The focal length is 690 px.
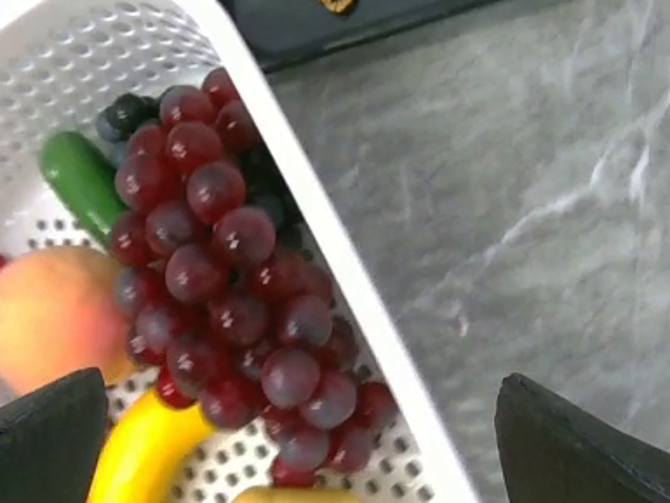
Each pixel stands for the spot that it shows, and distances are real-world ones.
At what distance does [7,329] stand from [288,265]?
130mm

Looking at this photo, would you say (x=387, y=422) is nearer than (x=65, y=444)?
No

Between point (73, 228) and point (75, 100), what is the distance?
0.069 m

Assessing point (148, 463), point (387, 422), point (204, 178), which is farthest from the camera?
point (148, 463)

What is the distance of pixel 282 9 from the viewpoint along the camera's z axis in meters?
0.330

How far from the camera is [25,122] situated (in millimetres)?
331

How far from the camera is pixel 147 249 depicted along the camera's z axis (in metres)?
0.249

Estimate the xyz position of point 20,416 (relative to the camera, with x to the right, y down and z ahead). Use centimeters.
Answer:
(-5.2, 2.7, 11.0)

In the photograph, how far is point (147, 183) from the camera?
24.1 cm

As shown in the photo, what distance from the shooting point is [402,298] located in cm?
30.7

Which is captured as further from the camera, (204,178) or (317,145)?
(317,145)

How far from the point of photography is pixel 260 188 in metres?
0.281

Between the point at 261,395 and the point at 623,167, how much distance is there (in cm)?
17.0

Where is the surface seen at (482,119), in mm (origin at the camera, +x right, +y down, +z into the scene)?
(63, -56, 299)

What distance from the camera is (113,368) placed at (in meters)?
0.292

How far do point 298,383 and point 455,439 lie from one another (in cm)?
10.2

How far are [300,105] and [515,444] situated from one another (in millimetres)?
228

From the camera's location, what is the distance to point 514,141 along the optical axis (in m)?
0.295

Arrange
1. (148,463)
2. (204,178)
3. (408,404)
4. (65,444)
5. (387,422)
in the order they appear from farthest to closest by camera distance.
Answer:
(148,463)
(387,422)
(204,178)
(408,404)
(65,444)

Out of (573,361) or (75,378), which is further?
(573,361)

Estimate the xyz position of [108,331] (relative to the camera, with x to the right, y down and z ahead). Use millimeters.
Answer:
(-95, 34, 284)

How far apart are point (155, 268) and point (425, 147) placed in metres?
0.130

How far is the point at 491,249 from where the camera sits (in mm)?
295
